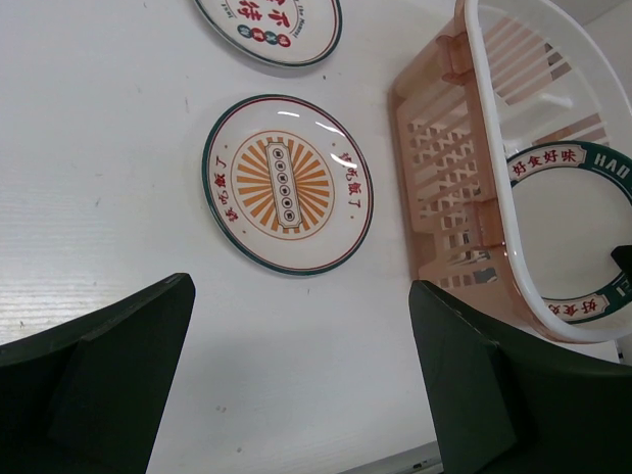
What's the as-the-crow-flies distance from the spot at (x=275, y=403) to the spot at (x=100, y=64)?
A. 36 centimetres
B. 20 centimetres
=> A
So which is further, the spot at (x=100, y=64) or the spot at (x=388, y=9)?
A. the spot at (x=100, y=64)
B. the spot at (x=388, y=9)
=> B
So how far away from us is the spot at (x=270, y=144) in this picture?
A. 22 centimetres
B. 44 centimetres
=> B
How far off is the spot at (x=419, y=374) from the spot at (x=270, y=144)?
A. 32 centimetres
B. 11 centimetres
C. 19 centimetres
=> A
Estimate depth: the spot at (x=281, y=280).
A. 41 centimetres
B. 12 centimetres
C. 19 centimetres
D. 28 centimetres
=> A
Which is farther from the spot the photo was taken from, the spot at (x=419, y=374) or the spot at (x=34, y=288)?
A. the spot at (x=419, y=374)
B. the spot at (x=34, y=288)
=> A
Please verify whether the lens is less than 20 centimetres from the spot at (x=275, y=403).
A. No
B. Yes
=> A
